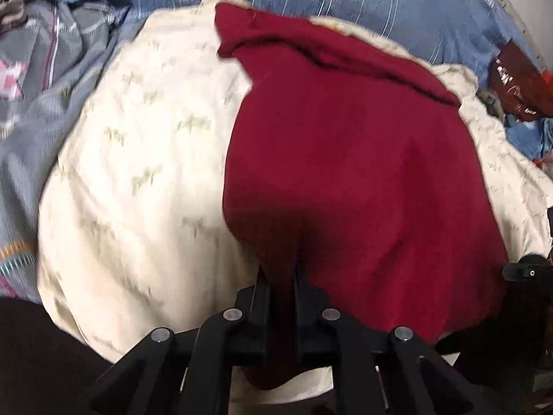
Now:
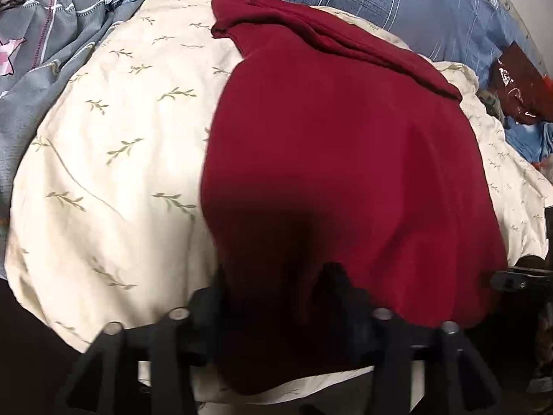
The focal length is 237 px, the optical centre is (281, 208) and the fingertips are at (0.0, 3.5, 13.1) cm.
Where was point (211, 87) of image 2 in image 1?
[223, 113]
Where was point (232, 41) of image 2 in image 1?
[238, 64]
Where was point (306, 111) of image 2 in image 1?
[313, 135]
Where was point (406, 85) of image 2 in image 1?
[404, 95]
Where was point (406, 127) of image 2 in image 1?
[405, 138]
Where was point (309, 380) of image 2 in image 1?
[323, 378]
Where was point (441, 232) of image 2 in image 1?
[440, 241]
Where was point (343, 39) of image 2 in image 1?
[343, 54]
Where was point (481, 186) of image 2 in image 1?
[480, 189]
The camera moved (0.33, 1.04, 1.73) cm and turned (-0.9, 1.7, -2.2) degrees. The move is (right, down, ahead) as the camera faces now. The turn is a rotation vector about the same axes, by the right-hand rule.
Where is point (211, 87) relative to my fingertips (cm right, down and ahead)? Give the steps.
Match in image 1: (223, 113)
Lens distortion: too large to triangulate
Estimated depth ≈ 14.5 cm
Right of the camera ≈ -4.9 cm
Down from the camera ≈ -8.4 cm
Offset = (right, down, depth) - fingertips = (-4.9, -8.4, 14.5) - (0.0, 3.5, 13.1) = (-4.9, -11.9, 1.4) cm
Would closing now pinch that exact spot? no
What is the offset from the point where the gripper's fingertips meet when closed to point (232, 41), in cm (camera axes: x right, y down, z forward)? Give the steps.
Match in image 1: (238, 64)
Lens distortion: too large to triangulate
Estimated depth ≈ 18.7 cm
Right of the camera ≈ -4.8 cm
Down from the camera ≈ -16.3 cm
Offset = (right, down, depth) - fingertips = (-4.8, -16.3, 18.7) - (0.0, 3.5, 13.1) = (-4.8, -19.8, 5.6) cm
Would closing now pinch that exact spot? no
